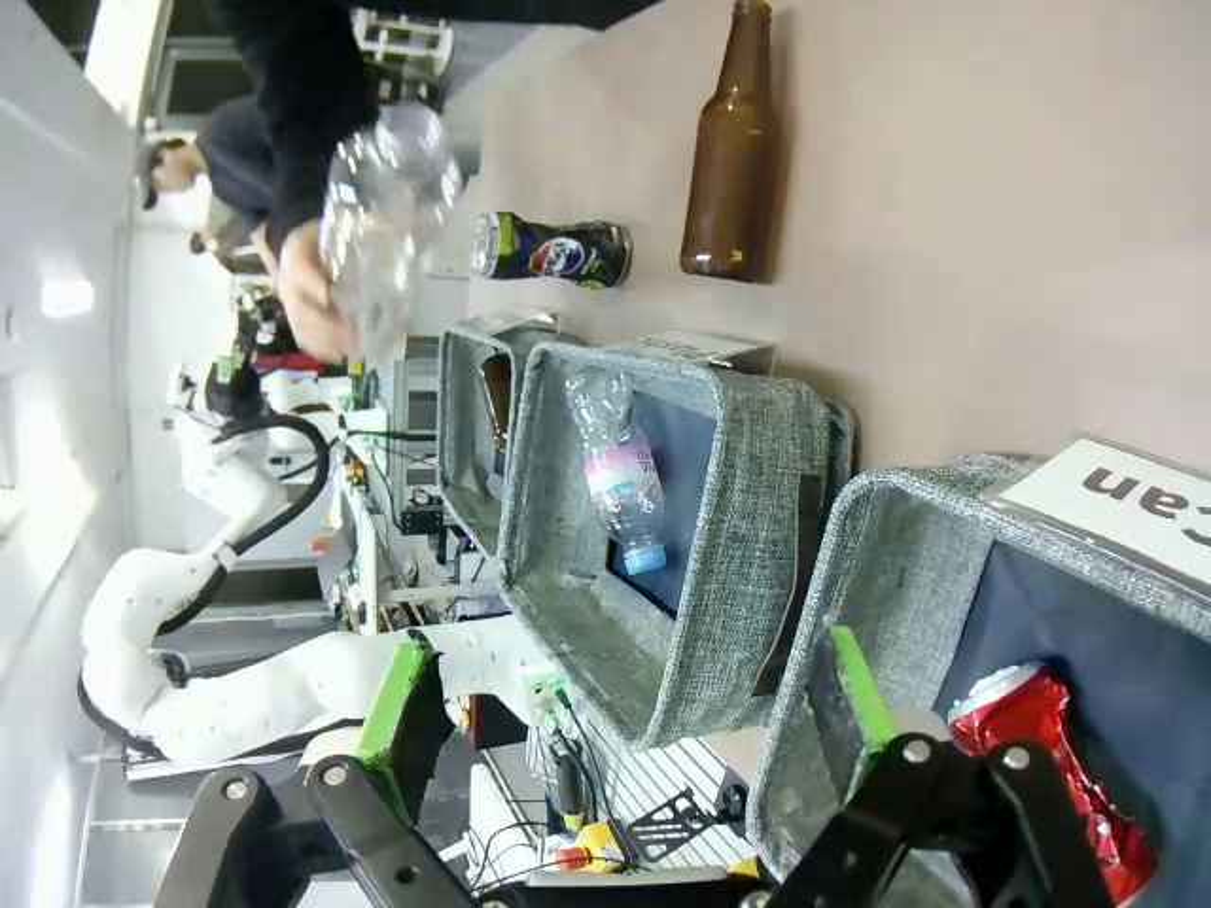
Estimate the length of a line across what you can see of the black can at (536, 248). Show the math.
Physical span ≈ 13.6 cm
Edge pixels: (474, 243), (631, 258)
Span in the image = √((631 - 474)² + (258 - 243)²) = 158 px
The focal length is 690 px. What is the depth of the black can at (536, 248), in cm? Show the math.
Distance = focal length × physical span / span in the image = 690 × 13.6 / 158 = 59.4 cm
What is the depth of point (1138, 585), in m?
0.162
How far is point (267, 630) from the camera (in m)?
4.852
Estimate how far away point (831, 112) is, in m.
0.366
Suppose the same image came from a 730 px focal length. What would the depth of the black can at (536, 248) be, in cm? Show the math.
Distance = focal length × physical span / span in the image = 730 × 13.6 / 158 = 62.8 cm
